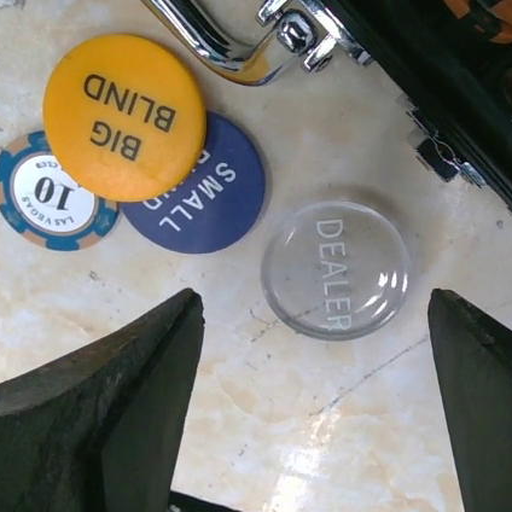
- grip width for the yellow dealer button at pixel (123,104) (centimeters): 4.9
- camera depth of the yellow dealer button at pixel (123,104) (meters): 0.153
